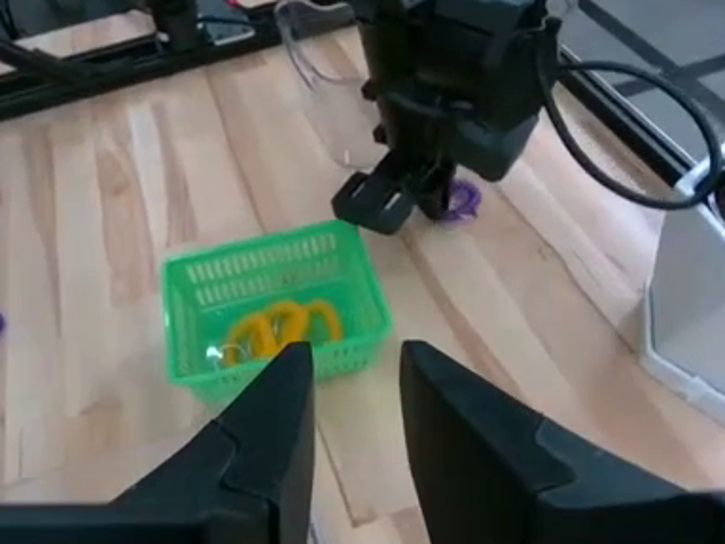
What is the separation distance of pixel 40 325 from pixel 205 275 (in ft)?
0.51

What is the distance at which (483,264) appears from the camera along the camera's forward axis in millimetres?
519

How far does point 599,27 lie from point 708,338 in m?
2.29

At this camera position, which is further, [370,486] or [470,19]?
[370,486]

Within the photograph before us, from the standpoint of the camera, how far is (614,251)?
521 mm

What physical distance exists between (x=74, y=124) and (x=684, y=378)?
2.097ft

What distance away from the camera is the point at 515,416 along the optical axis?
0.259 feet

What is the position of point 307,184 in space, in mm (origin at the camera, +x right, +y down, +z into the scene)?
(-54, -84, 590)

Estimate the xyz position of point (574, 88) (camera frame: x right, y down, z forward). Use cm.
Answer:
(21.7, -19.0, 65.4)

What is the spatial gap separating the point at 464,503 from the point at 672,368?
1.303 ft

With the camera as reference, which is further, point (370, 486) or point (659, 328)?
point (659, 328)

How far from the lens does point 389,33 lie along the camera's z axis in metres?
0.39

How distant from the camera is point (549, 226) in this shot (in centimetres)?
54.3

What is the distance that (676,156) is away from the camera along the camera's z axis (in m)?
0.57

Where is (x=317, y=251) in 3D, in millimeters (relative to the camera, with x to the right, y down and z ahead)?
(-37, -17, 490)

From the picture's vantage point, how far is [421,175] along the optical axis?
47.7cm

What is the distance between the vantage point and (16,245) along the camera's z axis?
0.56 m

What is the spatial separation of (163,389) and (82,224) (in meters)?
0.21

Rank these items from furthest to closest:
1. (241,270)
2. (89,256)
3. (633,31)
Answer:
1. (633,31)
2. (89,256)
3. (241,270)

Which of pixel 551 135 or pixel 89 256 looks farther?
pixel 551 135

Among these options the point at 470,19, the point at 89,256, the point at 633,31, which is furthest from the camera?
the point at 633,31

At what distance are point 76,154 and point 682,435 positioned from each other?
60.7cm

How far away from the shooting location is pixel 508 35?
0.35 m
